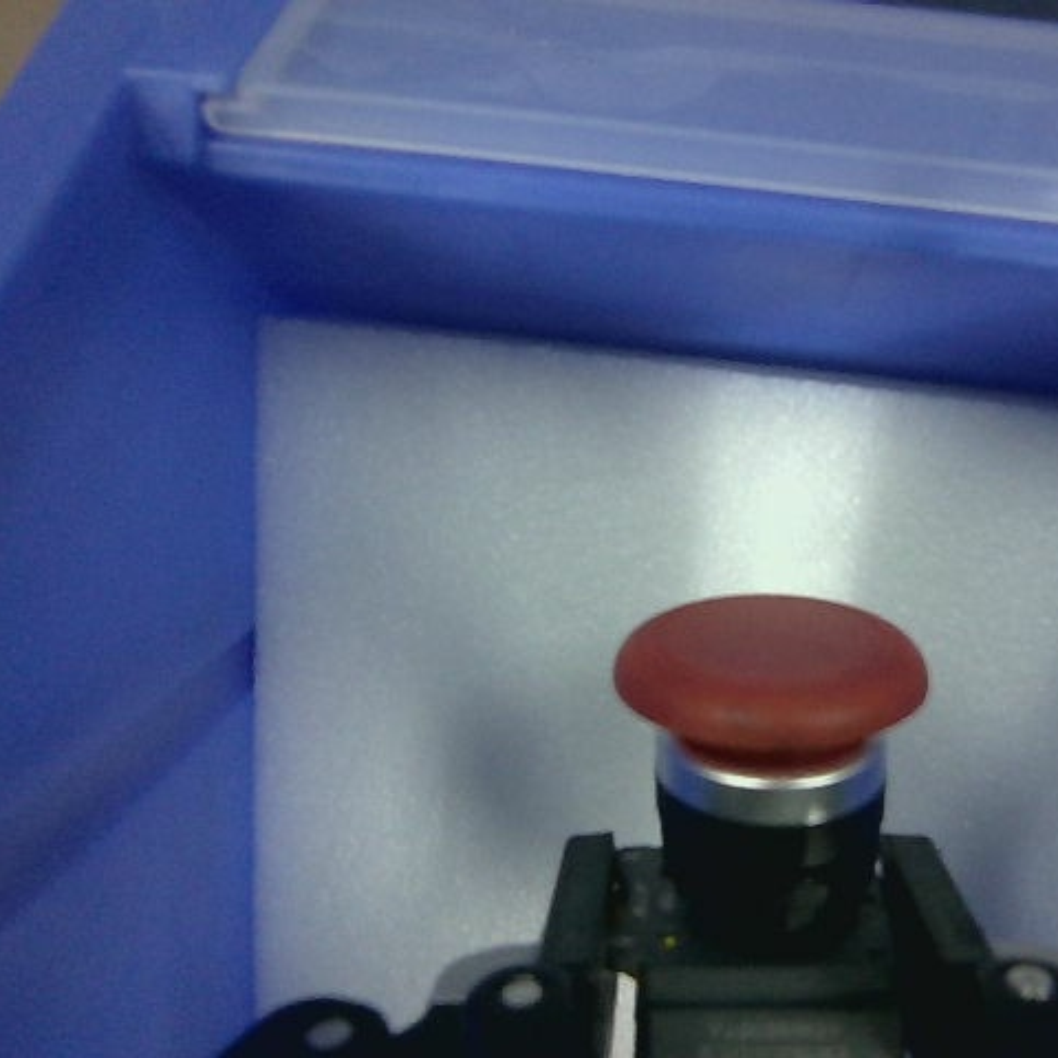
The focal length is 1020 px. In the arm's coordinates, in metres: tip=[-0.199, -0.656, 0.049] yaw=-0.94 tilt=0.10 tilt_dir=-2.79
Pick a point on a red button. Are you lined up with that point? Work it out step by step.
Red button: pixel (768, 682)
Where the gripper would land: (744, 832)
Error right in the image ≈ 0.002 m
Error up in the image ≈ 0.045 m
Image right, in the arm's axes = (cos(yaw), sin(yaw)) = (cos(-0.94), sin(-0.94)) = (0.590, -0.808)
Image up, in the arm's axes = (-sin(yaw), cos(yaw)) = (0.808, 0.590)
Move = error right × image right + error up × image up = 0.002 × (0.590, -0.808) + 0.045 × (0.808, 0.590) = (0.038, 0.025) m
New position = tip + move = (-0.199, -0.656) + (0.038, 0.025) = (-0.161, -0.631) m
Length of the move = √(0.038² + 0.025²) = 0.045 m
Lined up (within 0.02 m)? 0.045 ≥ 0.02, so no
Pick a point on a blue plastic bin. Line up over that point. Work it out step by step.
Blue plastic bin: pixel (135, 225)
Where the gripper would land: (744, 832)
Error right in the image ≈ -0.074 m
Error up in the image ≈ 0.102 m
Image right, in the arm's axes = (cos(yaw), sin(yaw)) = (cos(-0.94), sin(-0.94)) = (0.590, -0.808)
Image up, in the arm's axes = (-sin(yaw), cos(yaw)) = (0.808, 0.590)
Move = error right × image right + error up × image up = -0.074 × (0.590, -0.808) + 0.102 × (0.808, 0.590) = (0.039, 0.120) m
New position = tip + move = (-0.199, -0.656) + (0.039, 0.120) = (-0.160, -0.536) m
Length of the move = √(0.039² + 0.120²) = 0.126 m
Lined up before moving (within 0.02 m)? 0.126 ≥ 0.02, so no
